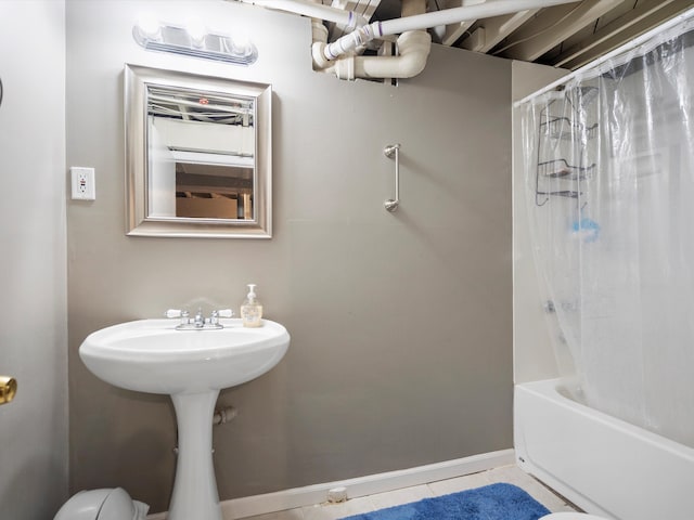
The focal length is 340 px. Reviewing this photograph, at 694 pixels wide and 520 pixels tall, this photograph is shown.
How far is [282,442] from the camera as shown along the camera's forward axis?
1.47 meters

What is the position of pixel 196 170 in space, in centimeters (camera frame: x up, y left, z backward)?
(36, 60, -136)

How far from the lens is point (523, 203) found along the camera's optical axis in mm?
1848

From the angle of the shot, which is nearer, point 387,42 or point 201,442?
point 201,442

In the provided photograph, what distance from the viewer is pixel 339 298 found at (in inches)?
61.2

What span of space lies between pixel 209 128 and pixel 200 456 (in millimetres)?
1220

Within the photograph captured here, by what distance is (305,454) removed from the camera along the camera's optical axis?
150 cm

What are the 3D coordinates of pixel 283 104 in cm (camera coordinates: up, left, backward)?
(67, 27, -147)

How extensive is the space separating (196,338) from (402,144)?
1237mm

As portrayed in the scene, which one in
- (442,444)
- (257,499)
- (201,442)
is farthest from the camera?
(442,444)

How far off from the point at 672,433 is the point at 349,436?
1250 millimetres

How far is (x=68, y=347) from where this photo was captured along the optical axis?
4.06 feet

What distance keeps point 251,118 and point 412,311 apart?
1.13 metres

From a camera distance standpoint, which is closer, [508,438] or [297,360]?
[297,360]

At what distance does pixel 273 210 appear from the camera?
1466 mm

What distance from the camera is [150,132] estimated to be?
1307 mm

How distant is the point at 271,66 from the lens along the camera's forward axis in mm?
1443

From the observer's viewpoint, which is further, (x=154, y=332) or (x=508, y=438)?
(x=508, y=438)

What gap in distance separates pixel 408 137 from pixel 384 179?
0.25 m

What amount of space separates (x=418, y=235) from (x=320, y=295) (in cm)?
56

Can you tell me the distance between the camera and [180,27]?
4.23 ft

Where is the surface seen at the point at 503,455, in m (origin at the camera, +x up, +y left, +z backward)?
(-1.04, -0.83, -1.82)

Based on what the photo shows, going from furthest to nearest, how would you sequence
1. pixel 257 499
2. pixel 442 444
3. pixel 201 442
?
pixel 442 444 → pixel 257 499 → pixel 201 442
